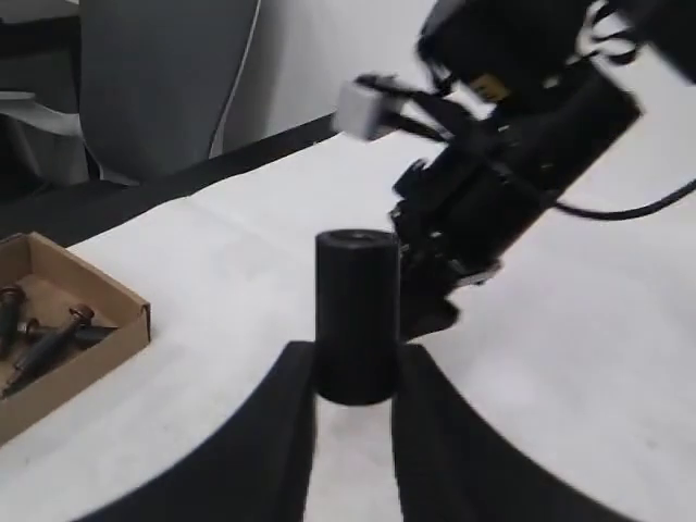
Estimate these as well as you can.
The real width of the black sleeve at pixel 357,305 is roughly 19 mm.
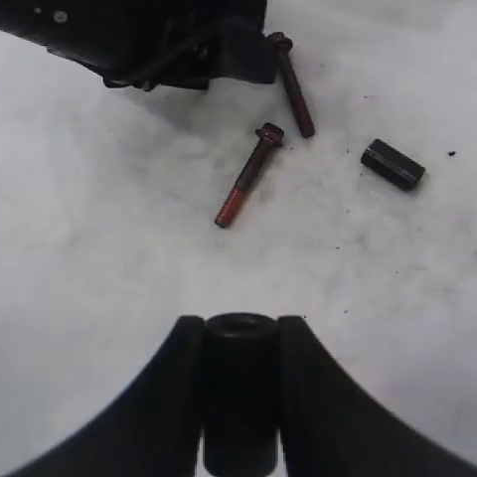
The real width of the loose black sleeve at pixel 393,165 is roughly 17 mm.
